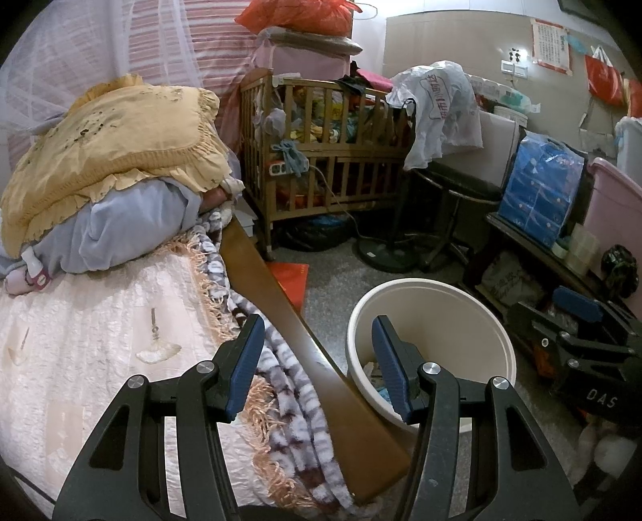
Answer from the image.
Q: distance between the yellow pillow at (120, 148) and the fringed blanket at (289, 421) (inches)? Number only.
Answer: 20.0
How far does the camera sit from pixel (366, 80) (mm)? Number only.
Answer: 1118
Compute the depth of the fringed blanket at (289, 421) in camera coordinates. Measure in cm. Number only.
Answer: 19.4
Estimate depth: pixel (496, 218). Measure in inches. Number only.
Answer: 29.8
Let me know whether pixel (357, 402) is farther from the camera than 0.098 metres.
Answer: yes
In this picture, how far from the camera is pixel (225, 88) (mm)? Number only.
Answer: 1149
